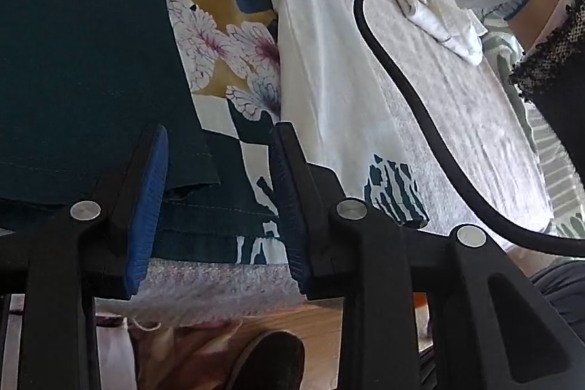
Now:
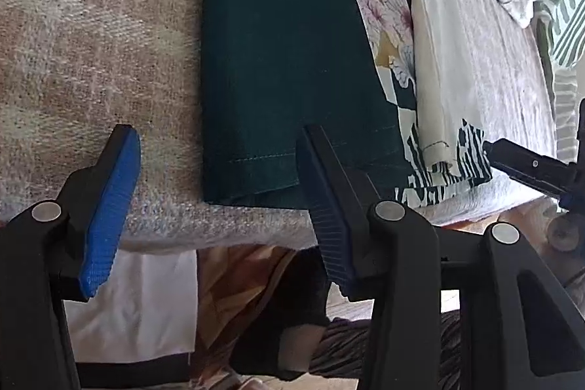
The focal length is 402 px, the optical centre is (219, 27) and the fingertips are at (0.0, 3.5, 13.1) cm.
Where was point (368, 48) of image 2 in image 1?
[182, 72]
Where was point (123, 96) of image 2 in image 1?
out of view
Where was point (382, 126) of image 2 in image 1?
[188, 153]
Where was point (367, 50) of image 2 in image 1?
[179, 74]
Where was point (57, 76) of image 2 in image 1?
out of view
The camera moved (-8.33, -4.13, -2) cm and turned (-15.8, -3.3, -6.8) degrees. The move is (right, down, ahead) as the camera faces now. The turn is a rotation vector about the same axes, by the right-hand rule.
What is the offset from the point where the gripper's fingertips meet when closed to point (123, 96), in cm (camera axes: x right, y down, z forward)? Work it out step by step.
Match in image 1: out of view, so can't triangulate
Depth by eye: about 12.5 cm
Right of the camera = (x - centre x) * depth / focal length = (123 - 219) * 12.5 / 402 = -3.0 cm
Down from the camera = (y - centre y) * depth / focal length = (96 - 27) * 12.5 / 402 = 2.1 cm
From the fingertips = (right, down, depth) - fingertips = (-3.0, 2.1, 12.5) - (0.0, 3.5, 13.1) = (-3.0, -1.4, -0.6) cm
Between the fingers? maybe
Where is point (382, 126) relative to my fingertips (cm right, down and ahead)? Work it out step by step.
Match in image 1: (188, 153)
Lens distortion: too large to triangulate
Depth by eye: about 18.2 cm
Right of the camera: about 8.0 cm
Down from the camera: about 4.9 cm
From the fingertips = (right, down, depth) - fingertips = (8.0, 4.9, 18.2) - (0.0, 3.5, 13.1) = (8.0, 1.4, 5.1) cm
Between the fingers? no
